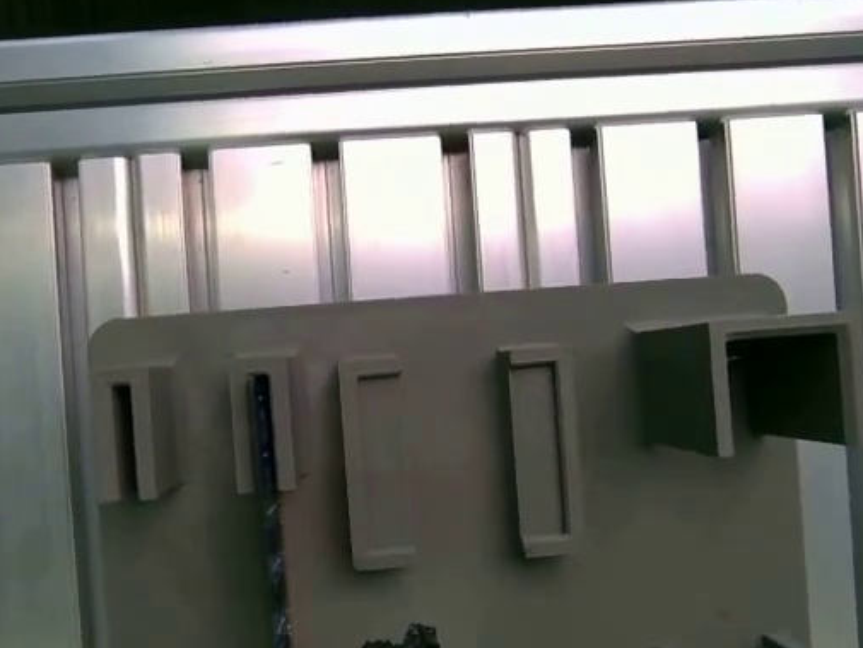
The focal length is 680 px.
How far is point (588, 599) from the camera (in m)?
0.197
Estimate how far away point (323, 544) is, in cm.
19.8
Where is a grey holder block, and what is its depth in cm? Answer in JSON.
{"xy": [786, 377], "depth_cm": 18.2}
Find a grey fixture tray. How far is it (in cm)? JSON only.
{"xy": [551, 476], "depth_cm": 19.0}
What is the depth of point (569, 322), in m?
0.200
